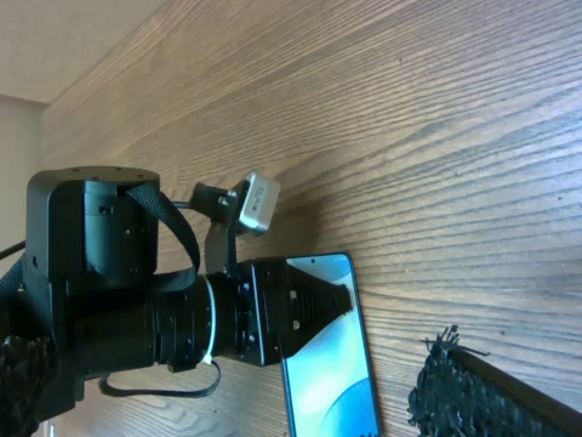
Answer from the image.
[request] I need to line up with the phone. How far sideways, in millimeters?
[reply] 70 to the right
[request] tcp to the phone along the approach axis, how far
Use millimeters.
[reply] 155
